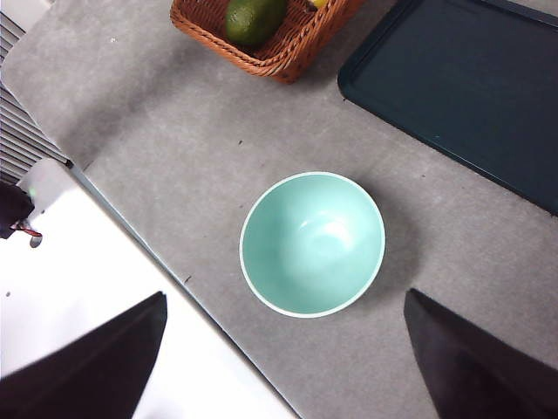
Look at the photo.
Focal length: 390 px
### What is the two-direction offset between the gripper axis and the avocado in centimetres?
3.6 cm to the left, 11.0 cm up.

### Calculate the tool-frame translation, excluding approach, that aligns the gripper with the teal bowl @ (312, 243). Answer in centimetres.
2.4 cm to the right, 9.0 cm down.

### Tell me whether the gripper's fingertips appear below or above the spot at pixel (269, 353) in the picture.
Above.

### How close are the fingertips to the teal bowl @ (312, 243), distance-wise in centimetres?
24.2 cm.

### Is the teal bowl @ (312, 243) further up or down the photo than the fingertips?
Up.

